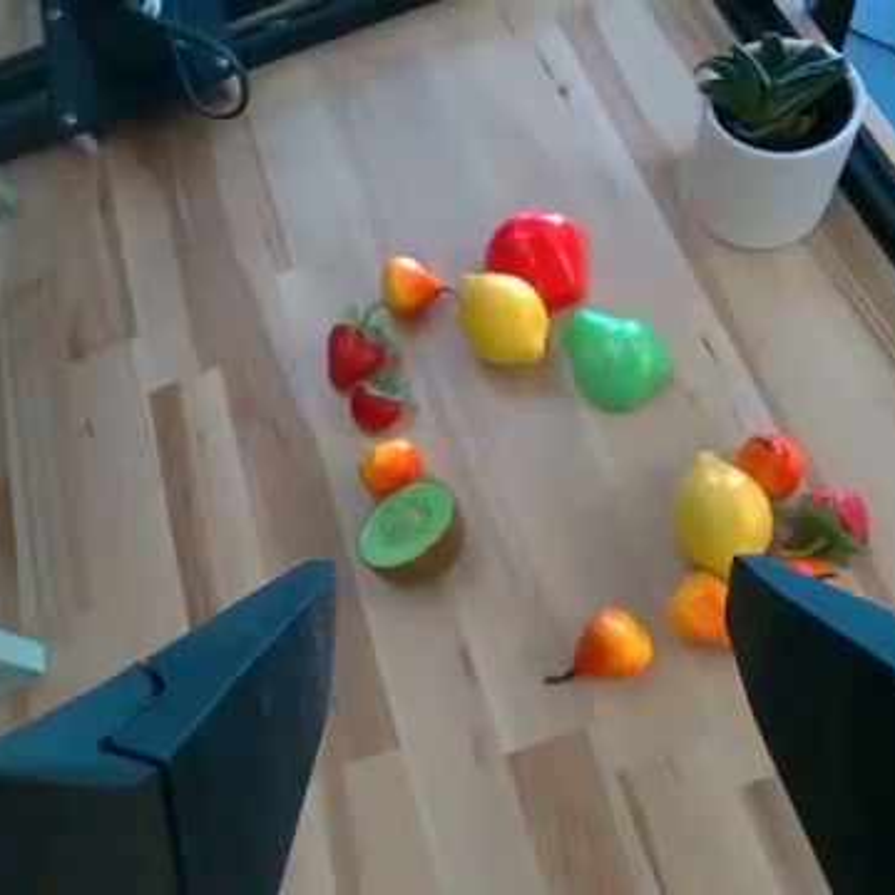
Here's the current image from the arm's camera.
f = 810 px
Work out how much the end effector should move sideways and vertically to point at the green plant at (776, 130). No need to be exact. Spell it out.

Right by one hundred thirty-five millimetres; up by sixty-three millimetres.

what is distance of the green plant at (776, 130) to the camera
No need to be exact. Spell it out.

Three hundred eighty-three millimetres.

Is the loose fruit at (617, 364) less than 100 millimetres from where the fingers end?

No.

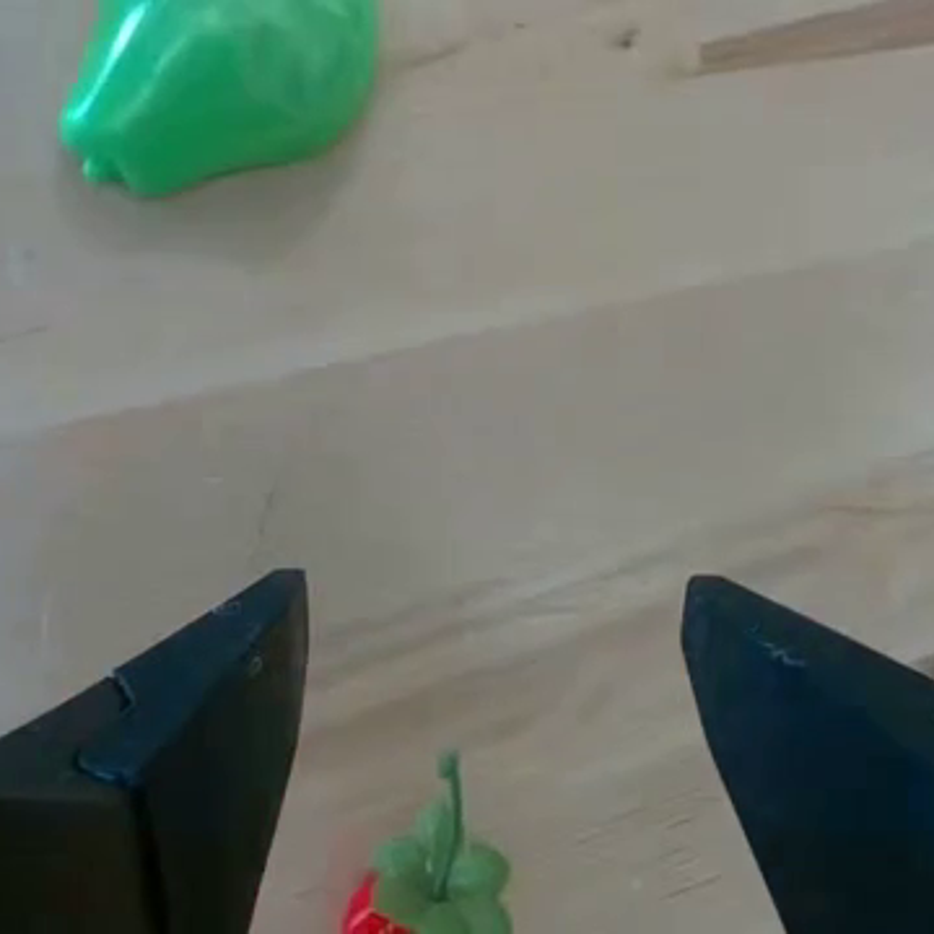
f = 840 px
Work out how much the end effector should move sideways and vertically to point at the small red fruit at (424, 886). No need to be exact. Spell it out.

Left by nine millimetres; down by sixty-four millimetres.

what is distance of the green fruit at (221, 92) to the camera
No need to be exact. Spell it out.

One hundred forty millimetres.

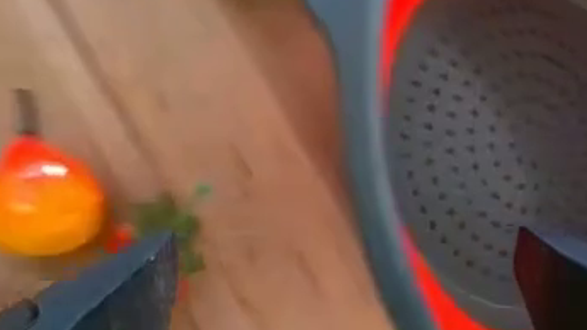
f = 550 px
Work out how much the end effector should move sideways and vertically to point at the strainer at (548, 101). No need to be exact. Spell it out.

Right by seventy-eight millimetres; up by two millimetres.

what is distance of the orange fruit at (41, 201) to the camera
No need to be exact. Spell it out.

One hundred thirty-nine millimetres.

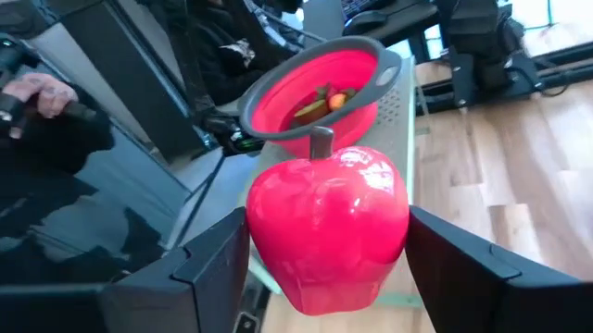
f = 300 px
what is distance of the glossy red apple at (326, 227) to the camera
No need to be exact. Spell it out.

Eighty-four millimetres.

